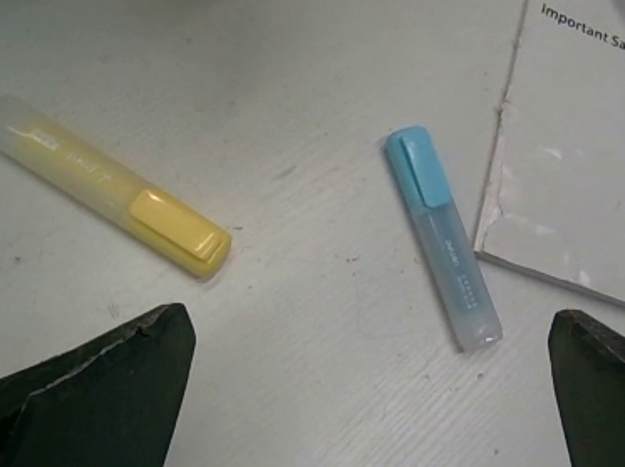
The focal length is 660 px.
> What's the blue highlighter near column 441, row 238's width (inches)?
approximately 1.0 inches
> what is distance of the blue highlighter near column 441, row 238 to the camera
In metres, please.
approximately 0.328 metres
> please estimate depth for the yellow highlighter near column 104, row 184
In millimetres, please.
approximately 285 millimetres
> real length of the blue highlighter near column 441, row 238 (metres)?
approximately 0.117 metres
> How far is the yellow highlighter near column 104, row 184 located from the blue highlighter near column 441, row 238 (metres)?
approximately 0.157 metres
